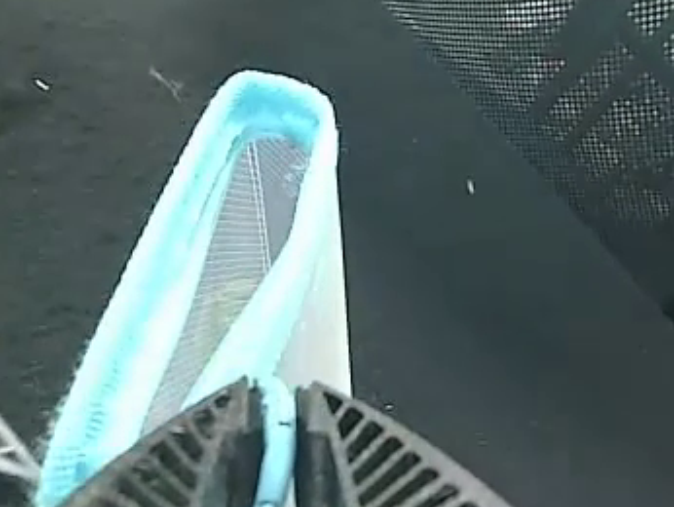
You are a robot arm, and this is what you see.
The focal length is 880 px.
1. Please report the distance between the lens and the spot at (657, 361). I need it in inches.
~18.6 inches
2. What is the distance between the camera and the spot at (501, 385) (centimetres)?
~42.5 centimetres
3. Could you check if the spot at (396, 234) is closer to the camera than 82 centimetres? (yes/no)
yes
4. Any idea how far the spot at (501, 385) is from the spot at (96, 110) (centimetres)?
~23.5 centimetres
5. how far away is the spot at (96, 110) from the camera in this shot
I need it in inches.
~16.7 inches
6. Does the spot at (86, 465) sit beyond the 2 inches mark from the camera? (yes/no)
yes
